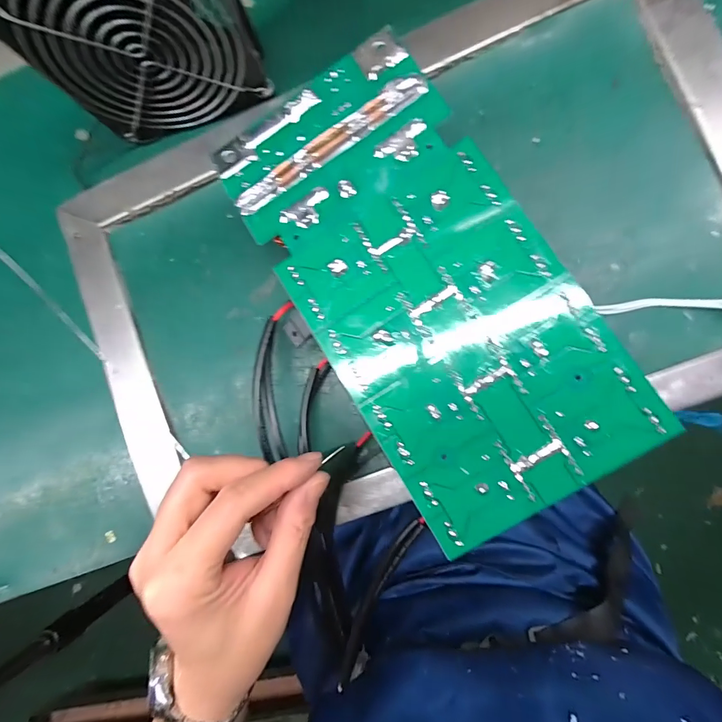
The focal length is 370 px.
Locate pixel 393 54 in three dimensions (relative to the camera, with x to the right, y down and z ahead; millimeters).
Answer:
(19, -173, 210)

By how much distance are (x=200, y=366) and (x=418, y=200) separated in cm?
19.0

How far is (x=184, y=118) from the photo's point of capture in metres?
0.260

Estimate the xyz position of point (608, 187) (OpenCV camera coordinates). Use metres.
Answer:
(0.160, -0.112, 0.241)

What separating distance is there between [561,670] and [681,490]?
1025mm

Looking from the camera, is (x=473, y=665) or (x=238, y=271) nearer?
(x=473, y=665)

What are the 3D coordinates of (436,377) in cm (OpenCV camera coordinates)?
(4.0, 0.9, 19.6)

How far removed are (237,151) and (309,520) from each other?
0.691ft

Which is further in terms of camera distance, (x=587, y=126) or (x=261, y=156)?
(x=587, y=126)

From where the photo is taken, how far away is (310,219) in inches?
8.25

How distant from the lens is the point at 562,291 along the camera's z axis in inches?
7.37

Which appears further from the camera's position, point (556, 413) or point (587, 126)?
point (587, 126)

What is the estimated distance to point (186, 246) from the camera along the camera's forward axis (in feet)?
0.933

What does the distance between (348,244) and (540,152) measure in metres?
0.153

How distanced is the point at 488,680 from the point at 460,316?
186mm

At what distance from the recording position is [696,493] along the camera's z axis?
2.989 ft

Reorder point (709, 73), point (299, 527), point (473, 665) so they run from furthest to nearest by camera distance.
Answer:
point (709, 73) > point (473, 665) > point (299, 527)

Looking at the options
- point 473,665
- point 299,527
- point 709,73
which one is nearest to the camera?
point 299,527

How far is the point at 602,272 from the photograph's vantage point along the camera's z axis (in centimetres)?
24.0

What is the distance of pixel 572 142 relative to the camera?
245mm

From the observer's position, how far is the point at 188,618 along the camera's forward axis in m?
0.153

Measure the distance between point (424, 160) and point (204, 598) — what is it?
0.236 metres

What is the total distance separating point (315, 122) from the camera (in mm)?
215
